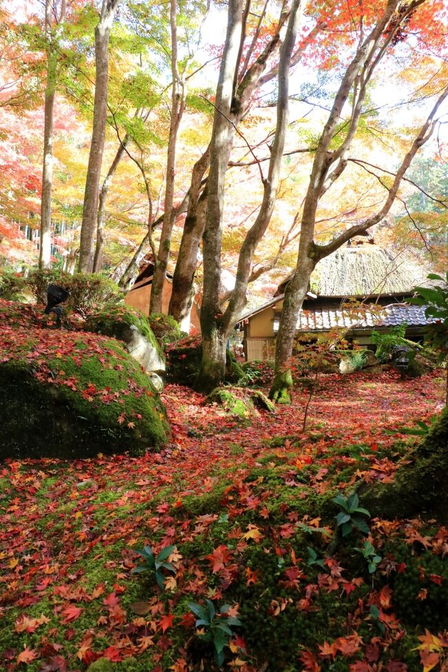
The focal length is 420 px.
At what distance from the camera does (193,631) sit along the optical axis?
6.78ft

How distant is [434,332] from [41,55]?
16.7m

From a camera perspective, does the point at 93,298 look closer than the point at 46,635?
No

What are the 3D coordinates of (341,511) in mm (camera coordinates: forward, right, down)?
(2320, 656, 982)

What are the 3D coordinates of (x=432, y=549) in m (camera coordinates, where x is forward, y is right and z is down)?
(2.05, 1.03, 1.05)

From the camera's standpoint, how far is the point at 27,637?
2.29 m

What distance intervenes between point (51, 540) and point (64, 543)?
18 cm

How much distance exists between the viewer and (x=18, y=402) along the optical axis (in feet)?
16.4

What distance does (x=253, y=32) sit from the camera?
11.6 metres

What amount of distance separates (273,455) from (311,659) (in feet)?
5.91

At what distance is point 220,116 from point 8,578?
8.04 m

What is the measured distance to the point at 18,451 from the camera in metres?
4.92

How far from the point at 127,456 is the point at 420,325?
48.6ft

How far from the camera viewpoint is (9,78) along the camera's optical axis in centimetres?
1562

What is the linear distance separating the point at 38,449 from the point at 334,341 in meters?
4.05

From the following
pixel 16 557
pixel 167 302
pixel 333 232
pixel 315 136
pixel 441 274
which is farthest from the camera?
pixel 167 302

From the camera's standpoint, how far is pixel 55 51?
10.0 metres

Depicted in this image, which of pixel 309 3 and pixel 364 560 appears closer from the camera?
pixel 364 560

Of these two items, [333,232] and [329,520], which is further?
[333,232]

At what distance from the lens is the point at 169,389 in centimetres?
902

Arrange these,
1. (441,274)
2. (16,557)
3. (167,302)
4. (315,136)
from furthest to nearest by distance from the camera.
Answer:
(167,302), (441,274), (315,136), (16,557)

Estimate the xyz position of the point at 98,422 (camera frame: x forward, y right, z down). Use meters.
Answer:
(5.23, -1.58, 1.09)

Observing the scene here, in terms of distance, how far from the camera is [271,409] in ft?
27.4
